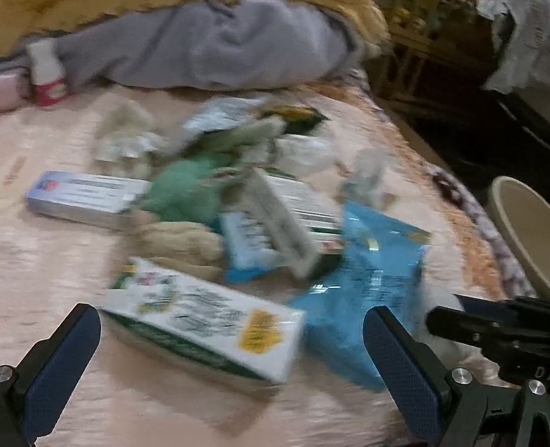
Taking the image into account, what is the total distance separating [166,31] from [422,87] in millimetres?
1157

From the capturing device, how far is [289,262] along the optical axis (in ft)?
0.712

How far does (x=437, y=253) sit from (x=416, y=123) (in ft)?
3.972

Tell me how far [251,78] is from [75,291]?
316 millimetres

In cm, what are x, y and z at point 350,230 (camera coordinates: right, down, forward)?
(5.5, 0.5, 22.5)

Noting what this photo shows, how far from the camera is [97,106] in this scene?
0.352 metres

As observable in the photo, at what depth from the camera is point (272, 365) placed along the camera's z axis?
150 mm

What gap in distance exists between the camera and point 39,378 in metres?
0.057

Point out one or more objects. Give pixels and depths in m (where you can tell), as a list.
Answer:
- cream bin (537, 242)
- white carton (205, 321): 0.164 m

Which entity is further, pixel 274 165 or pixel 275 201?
pixel 274 165

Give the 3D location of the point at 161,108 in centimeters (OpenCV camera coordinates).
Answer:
(-14.6, -15.4, 37.8)

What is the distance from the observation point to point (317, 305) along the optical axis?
192 mm

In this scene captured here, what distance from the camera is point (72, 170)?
0.936ft

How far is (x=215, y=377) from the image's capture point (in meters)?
0.165

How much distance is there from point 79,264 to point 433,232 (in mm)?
325

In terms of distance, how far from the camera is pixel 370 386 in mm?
177

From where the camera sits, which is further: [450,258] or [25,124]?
[25,124]

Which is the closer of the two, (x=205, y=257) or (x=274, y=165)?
(x=205, y=257)
